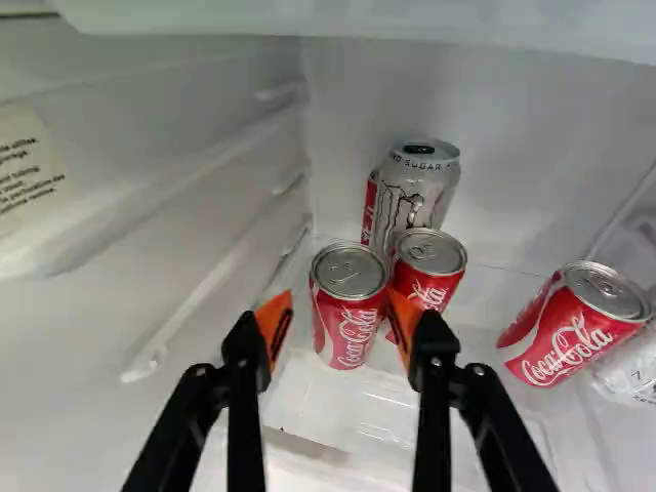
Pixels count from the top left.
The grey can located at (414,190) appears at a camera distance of 19.4 cm.
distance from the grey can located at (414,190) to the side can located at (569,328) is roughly 14.3 cm
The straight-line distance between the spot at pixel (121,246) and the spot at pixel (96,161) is 3.9 cm.
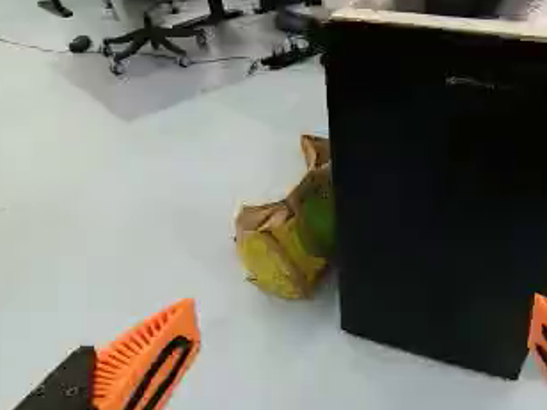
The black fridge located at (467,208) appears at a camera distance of 70.4 cm.
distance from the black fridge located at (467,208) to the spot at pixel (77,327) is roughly 111.6 cm
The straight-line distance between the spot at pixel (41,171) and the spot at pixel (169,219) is 73.3 cm.
